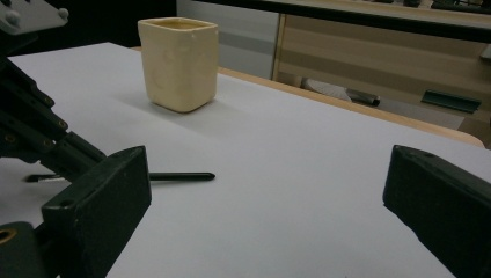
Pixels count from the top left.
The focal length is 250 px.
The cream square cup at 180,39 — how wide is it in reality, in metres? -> Around 0.097 m
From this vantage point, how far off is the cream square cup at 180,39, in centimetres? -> Around 28.6 cm
